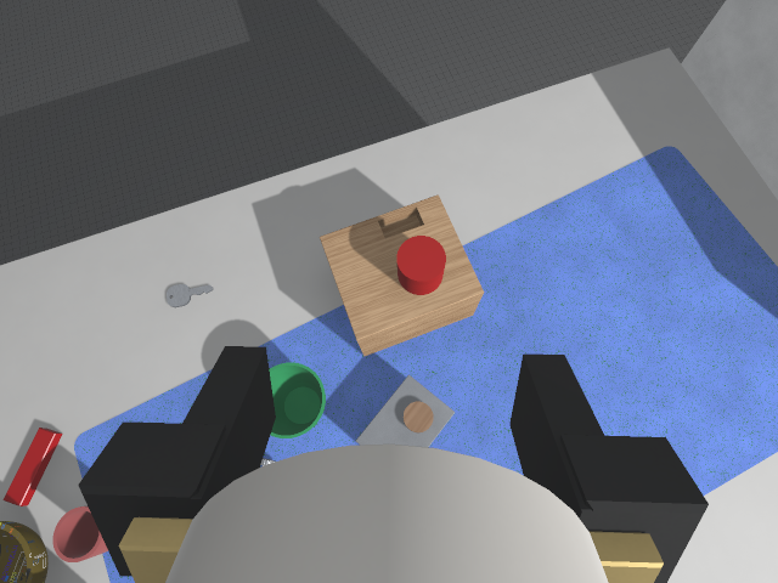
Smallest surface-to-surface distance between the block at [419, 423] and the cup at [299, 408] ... 3.6 cm
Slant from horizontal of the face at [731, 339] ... 0°
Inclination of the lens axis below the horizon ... 72°
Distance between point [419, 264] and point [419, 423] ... 13.8 cm
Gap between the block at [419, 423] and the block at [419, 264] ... 3.6 cm
